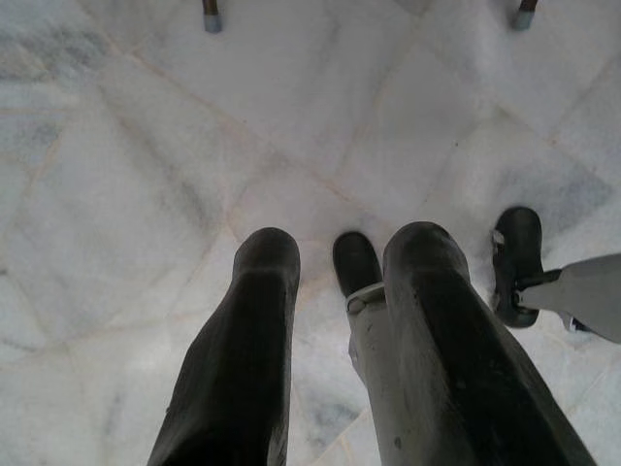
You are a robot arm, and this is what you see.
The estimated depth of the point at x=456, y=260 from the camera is 10cm.
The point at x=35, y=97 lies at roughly 62cm from the camera.
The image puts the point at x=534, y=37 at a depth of 59cm.
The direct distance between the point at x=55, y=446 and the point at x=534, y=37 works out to 103cm.
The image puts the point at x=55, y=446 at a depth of 70cm.
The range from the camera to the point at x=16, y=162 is 63cm.
